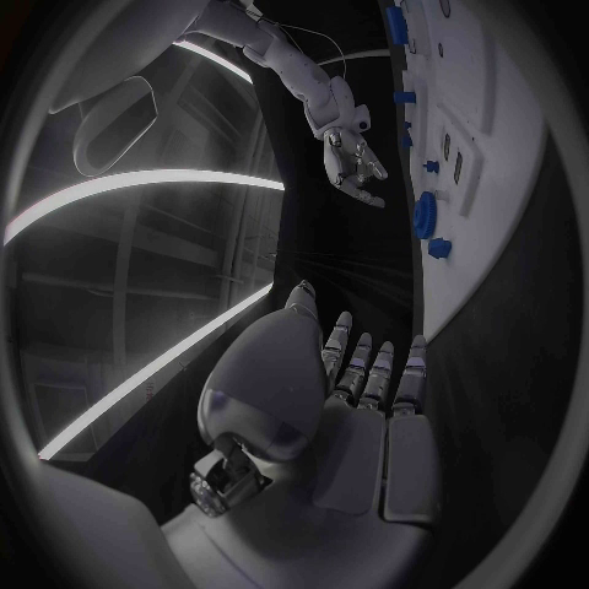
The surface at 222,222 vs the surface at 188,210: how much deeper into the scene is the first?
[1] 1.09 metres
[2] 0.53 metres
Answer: 2
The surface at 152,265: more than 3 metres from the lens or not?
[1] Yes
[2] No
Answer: 2
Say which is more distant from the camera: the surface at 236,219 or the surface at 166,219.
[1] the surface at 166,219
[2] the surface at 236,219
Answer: 2
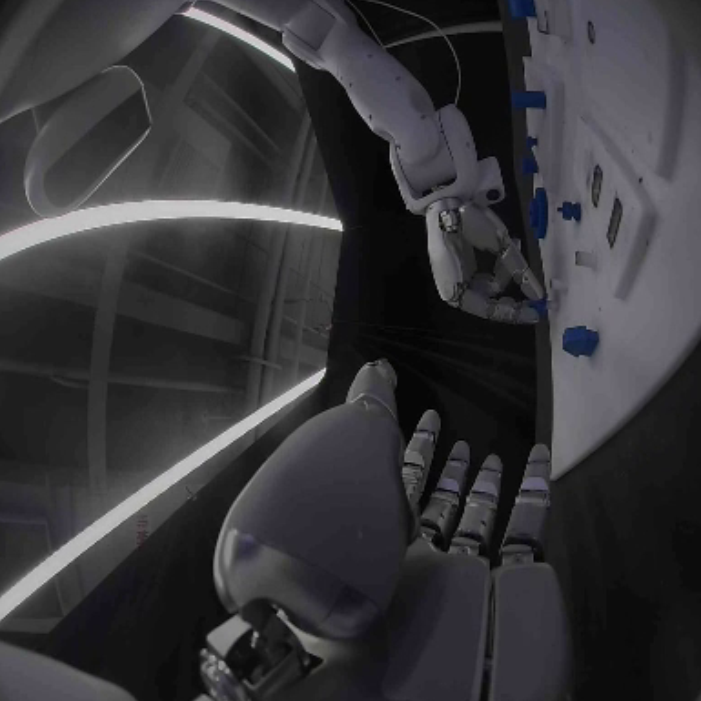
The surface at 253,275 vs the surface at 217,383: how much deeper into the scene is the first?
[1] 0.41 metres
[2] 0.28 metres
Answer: 1
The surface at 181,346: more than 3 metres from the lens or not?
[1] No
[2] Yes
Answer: 1
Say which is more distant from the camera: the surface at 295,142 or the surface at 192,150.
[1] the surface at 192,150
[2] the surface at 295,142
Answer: 2
